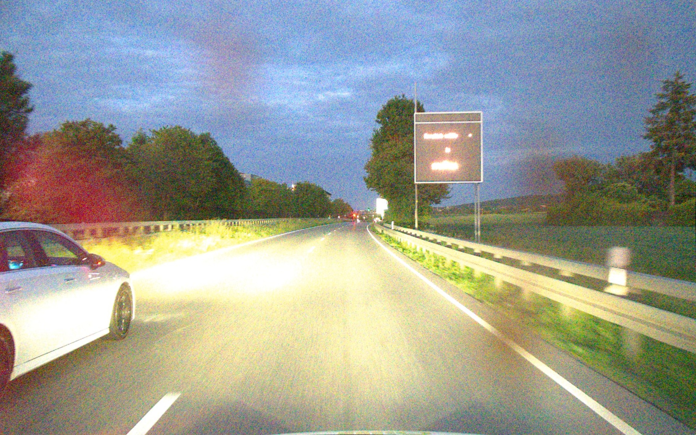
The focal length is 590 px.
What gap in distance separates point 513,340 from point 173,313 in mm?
5125

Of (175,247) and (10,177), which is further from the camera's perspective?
(10,177)

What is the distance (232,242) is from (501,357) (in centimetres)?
2355

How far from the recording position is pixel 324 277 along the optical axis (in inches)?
576

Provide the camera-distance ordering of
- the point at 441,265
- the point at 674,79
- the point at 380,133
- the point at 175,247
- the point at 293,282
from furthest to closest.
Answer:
the point at 674,79 → the point at 380,133 → the point at 175,247 → the point at 441,265 → the point at 293,282

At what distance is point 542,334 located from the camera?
790 cm

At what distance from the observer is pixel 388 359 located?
6.34 meters

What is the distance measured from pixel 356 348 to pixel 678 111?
6876 centimetres

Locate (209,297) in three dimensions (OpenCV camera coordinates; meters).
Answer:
(-2.66, 1.47, 10.79)

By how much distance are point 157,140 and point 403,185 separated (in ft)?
101

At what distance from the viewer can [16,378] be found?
472 centimetres

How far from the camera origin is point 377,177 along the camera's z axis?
62913 millimetres

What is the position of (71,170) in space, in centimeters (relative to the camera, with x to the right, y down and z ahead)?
(-2355, -344, 4885)

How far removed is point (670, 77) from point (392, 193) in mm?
32185

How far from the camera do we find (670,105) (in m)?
62.4

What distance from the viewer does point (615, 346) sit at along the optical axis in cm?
764

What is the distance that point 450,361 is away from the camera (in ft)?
20.6

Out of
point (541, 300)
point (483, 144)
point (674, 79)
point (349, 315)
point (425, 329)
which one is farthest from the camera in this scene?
point (674, 79)

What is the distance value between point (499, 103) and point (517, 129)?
1.61 meters

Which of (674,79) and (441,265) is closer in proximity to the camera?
(441,265)

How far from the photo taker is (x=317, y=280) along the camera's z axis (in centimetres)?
1412

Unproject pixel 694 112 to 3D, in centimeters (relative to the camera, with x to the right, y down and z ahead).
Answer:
(3539, -1006, 6083)
